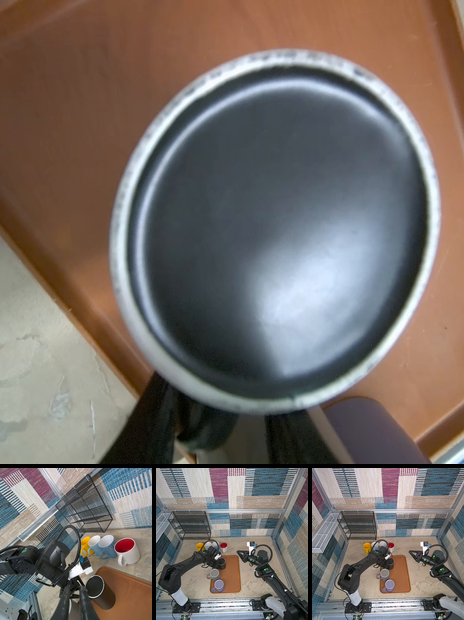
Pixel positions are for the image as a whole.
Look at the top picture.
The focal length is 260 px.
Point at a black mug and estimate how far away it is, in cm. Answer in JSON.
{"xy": [273, 224], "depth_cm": 6.4}
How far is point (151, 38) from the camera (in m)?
0.132
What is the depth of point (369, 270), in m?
0.065
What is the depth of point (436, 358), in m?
0.208
